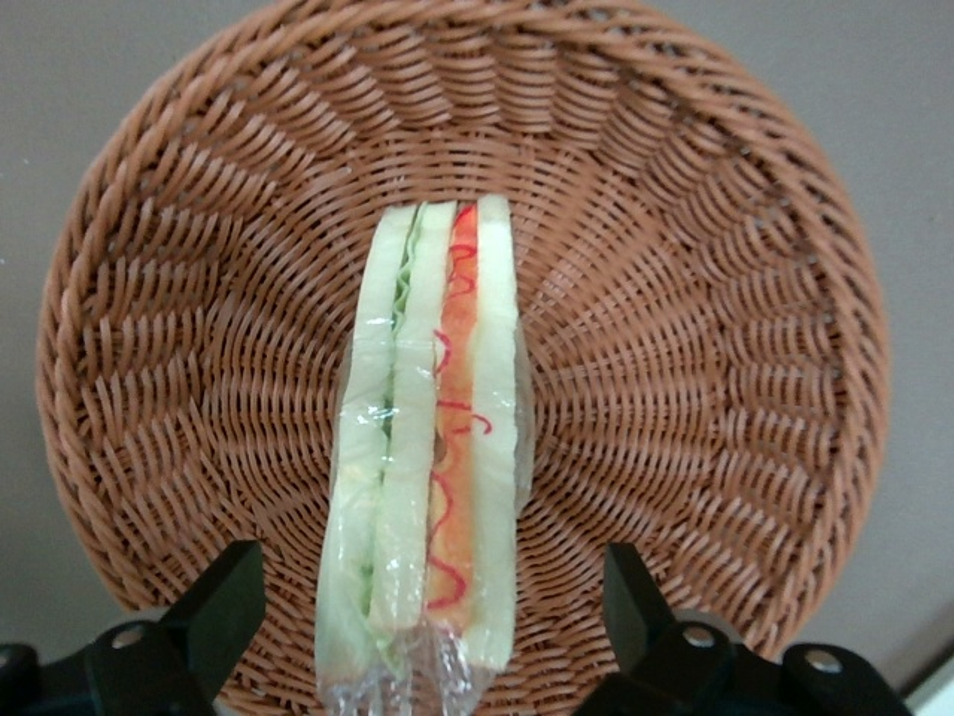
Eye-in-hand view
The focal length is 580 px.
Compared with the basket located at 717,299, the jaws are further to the left in the image.
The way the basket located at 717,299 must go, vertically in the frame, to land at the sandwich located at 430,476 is down.
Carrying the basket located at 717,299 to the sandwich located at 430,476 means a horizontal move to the left in the frame.
